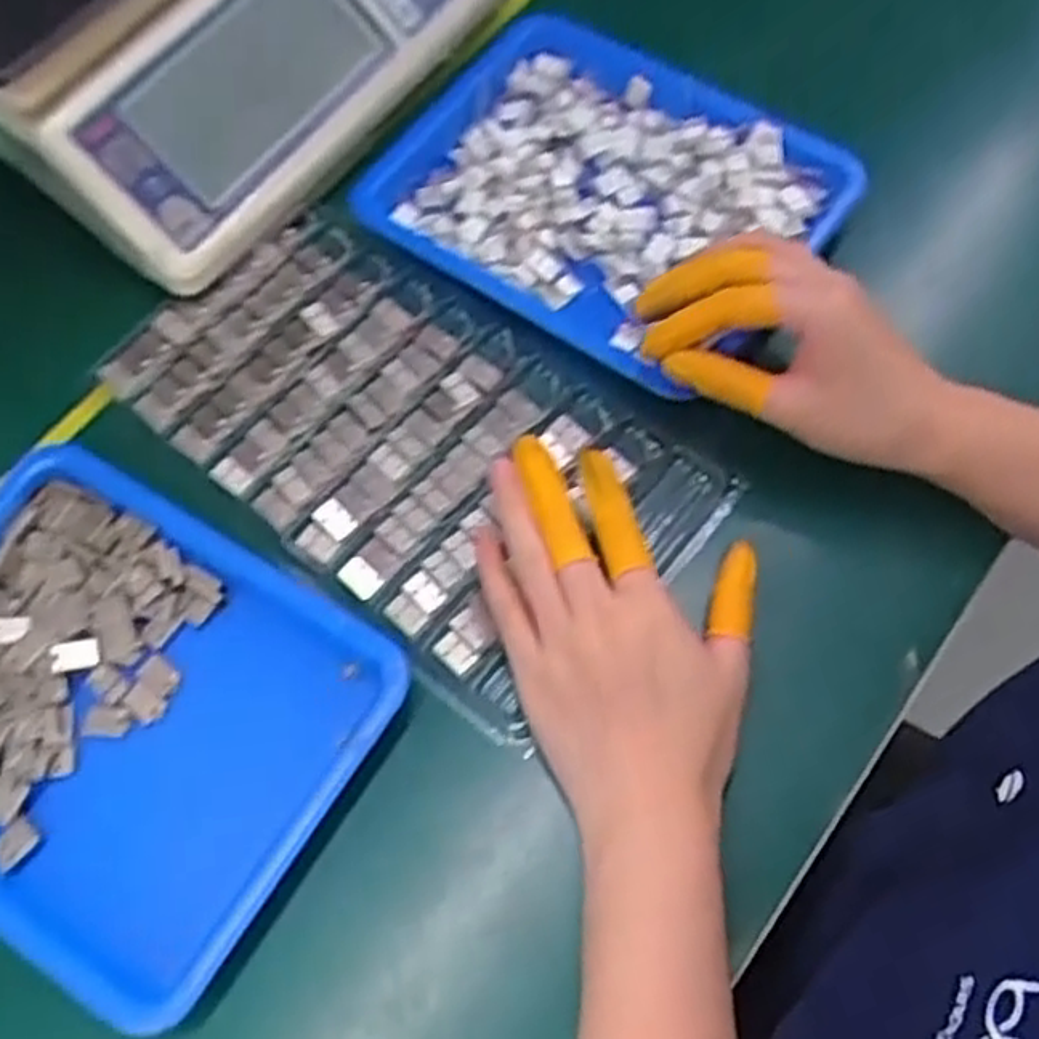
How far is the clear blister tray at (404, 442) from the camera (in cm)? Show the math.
Endpoints: (106, 355), (527, 740)
Physical size ≈ 27.1 cm
Apparent size = √((527 - 106)² + (740 - 355)²) = 570 px
Focal length ≈ 1060 px
Depth = focal length × physical size / apparent size = 1060 × 27.1 / 570 = 50.4 cm
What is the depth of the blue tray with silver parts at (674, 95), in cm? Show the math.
Endpoints: (481, 55), (821, 248)
Physical size ≈ 19.9 cm
Apparent size = √((821 - 481)² + (248 - 55)²) = 391 px
Depth = focal length × physical size / apparent size = 1060 × 19.9 / 391 = 53.9 cm
